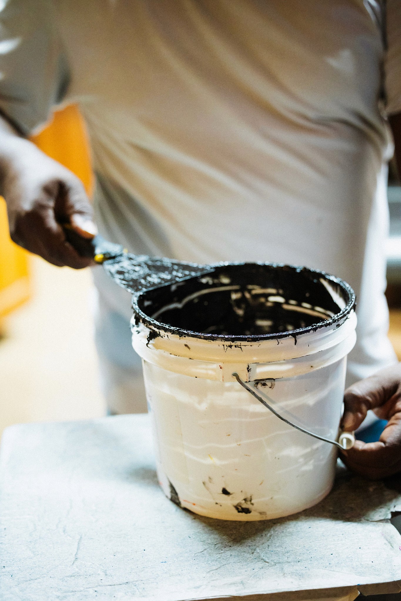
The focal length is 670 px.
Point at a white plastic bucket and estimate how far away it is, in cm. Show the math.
Position in the image: (222, 411)
Edge pixels: (236, 518), (254, 264)
Apparent size = √((254 − 236)² + (518 − 264)²) = 255 px
Actual size ≈ 20.4 cm
Distance from the camera = focal length × actual size ÷ apparent size = 670 × 20.4 ÷ 255 = 53.6 cm
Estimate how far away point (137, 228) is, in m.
0.856
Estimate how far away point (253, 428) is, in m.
0.519
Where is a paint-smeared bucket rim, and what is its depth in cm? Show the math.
Position in the image: (251, 337)
Edge pixels: (137, 322), (354, 299)
Apparent size = √((354 − 137)² + (322 − 299)²) = 218 px
Actual size ≈ 16.7 cm
Distance from the camera = focal length × actual size ÷ apparent size = 670 × 16.7 ÷ 218 = 51.3 cm
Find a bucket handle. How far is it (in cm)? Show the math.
Position in the image: (342, 437)
Edge pixels: (233, 375), (350, 448)
Apparent size = √((350 − 233)² + (448 − 375)²) = 138 px
Actual size ≈ 11.7 cm
Distance from the camera = focal length × actual size ÷ apparent size = 670 × 11.7 ÷ 138 = 56.8 cm
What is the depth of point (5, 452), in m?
0.644
